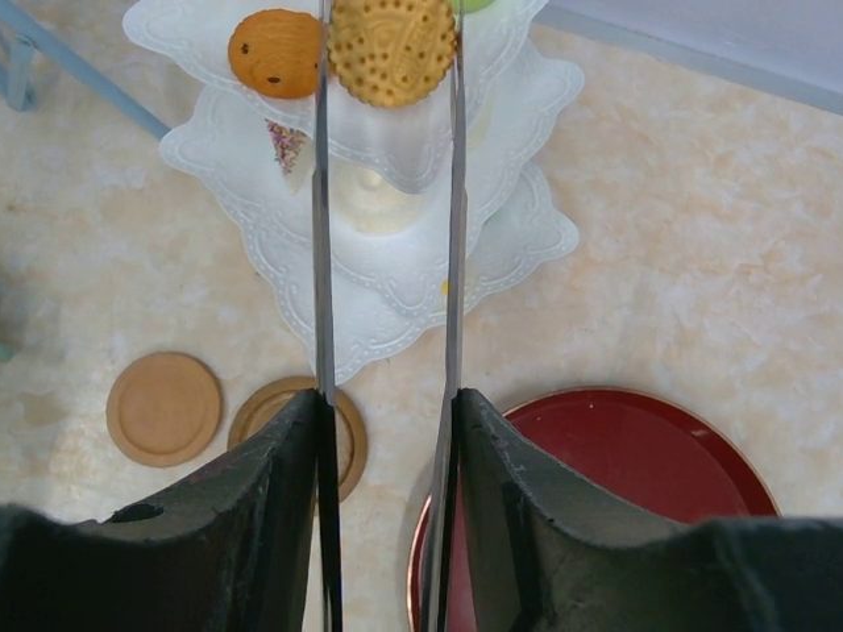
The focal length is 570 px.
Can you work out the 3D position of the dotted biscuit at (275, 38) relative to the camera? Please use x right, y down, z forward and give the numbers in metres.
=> -0.053, -0.114, 0.230
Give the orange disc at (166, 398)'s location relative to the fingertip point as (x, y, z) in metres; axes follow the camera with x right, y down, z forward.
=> -0.186, 0.042, 0.302
